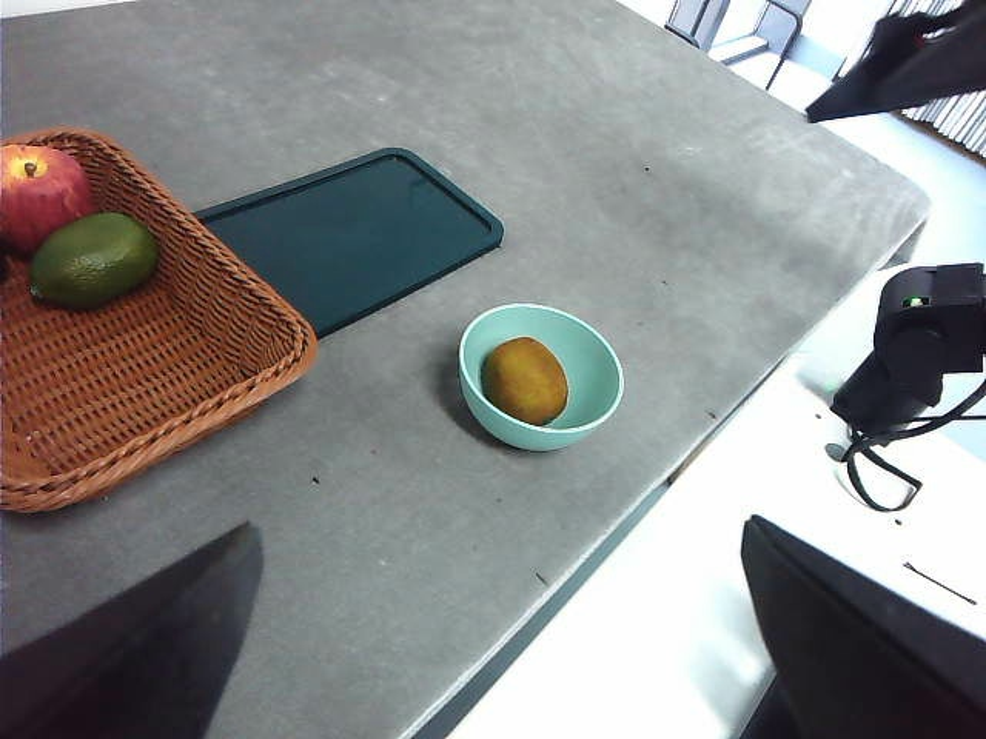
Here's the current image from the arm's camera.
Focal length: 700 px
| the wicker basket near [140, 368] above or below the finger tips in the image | above |
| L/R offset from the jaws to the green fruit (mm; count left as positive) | 269 |
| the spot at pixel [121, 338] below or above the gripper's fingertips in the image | above |
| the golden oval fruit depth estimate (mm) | 496 |
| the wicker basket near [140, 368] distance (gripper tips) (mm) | 423 |
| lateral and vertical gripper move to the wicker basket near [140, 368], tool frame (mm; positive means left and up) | (243, -92) |
